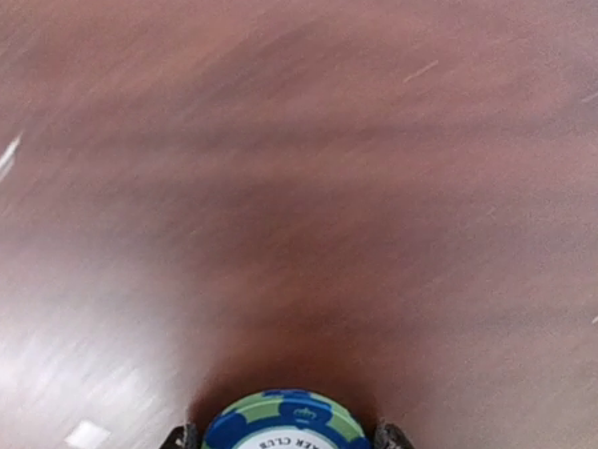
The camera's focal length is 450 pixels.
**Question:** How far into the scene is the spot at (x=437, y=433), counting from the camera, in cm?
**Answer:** 9.9 centimeters

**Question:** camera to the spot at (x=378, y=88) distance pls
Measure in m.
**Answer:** 0.091 meters

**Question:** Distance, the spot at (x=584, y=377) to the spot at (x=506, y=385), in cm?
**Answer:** 2.5 centimeters

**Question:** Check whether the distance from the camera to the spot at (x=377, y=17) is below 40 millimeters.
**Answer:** no

